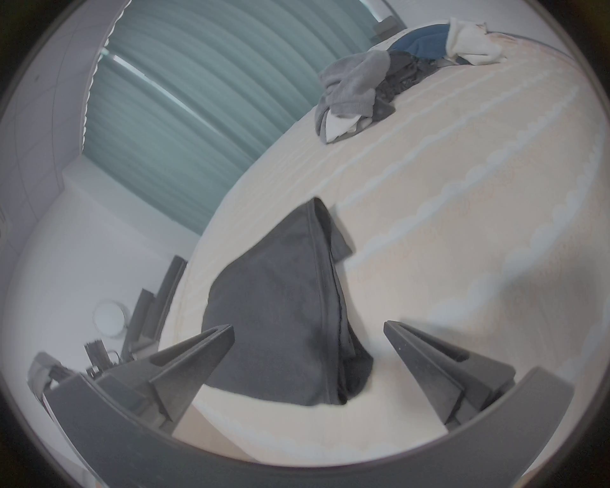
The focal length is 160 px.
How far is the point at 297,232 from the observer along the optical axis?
19.8 centimetres

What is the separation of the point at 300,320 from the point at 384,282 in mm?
79

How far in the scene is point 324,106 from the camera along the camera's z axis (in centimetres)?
32.2

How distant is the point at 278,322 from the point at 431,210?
172mm

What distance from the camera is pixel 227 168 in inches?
62.94

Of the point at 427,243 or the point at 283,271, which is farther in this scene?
the point at 283,271

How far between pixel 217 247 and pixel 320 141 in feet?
1.560

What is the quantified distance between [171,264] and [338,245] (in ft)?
8.689

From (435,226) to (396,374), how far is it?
0.107 meters

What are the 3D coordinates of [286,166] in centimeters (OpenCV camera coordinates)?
(-5.3, -22.9, 45.8)

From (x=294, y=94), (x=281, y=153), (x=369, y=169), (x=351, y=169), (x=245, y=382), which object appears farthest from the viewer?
(x=294, y=94)

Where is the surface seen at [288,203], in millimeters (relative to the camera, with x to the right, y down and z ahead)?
(-31, -77, 306)

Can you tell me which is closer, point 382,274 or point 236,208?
point 382,274

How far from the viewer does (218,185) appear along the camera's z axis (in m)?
1.751

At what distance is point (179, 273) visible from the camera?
1.981 meters

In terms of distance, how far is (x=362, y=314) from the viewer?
0.380ft

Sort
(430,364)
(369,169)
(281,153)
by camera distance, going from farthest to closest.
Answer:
(281,153)
(369,169)
(430,364)

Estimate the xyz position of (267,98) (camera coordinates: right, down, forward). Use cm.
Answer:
(-31.8, -123.0, 109.5)

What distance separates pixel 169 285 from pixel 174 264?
1.063ft

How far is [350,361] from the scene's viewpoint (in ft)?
0.315

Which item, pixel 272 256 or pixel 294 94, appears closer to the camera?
pixel 272 256

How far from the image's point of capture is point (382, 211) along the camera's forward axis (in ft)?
0.492

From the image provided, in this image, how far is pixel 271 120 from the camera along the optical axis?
4.103ft
